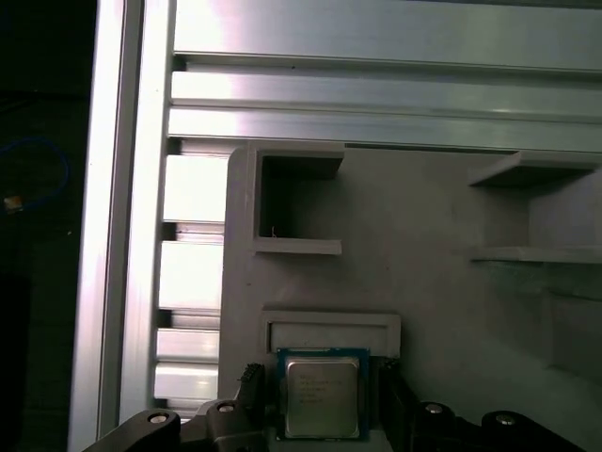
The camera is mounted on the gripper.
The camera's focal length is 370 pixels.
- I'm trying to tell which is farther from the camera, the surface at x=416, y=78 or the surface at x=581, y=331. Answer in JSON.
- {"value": "surface at x=416, y=78"}
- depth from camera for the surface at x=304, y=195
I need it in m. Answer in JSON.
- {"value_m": 0.167}
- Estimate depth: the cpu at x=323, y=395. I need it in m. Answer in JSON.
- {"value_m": 0.147}
